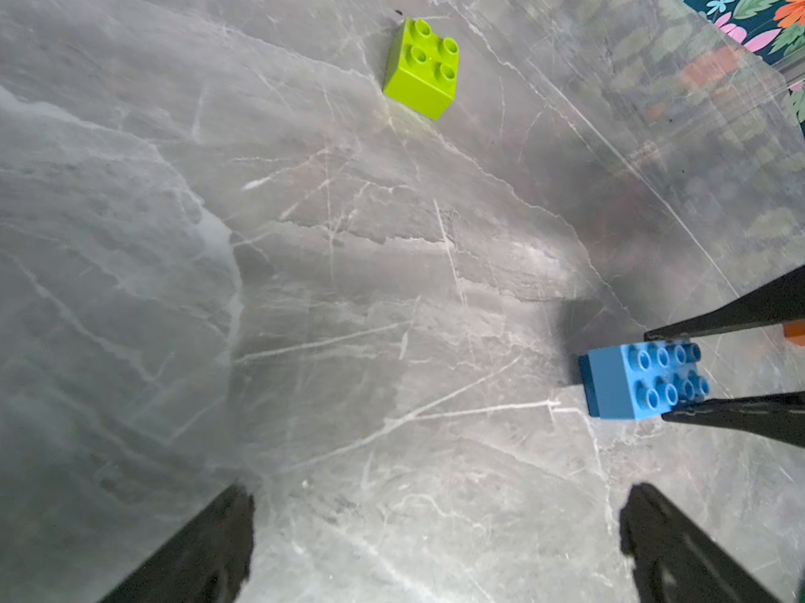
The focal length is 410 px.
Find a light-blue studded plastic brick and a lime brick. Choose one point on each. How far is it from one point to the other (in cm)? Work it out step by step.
Light-blue studded plastic brick: pixel (639, 378), depth ≈ 19.5 cm
Lime brick: pixel (421, 80), depth ≈ 19.6 cm
Difference in the image plane ≈ 17.0 cm
Depth difference = 19.6 - 19.5 = 0.1 cm
Total distance = sqrt(difference in the image plane^2 + depth difference^2) = sqrt(17.0^2 + 0.1^2) = 17.0 cm
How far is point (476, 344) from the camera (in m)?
0.196
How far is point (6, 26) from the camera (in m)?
0.132
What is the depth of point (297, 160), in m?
0.172
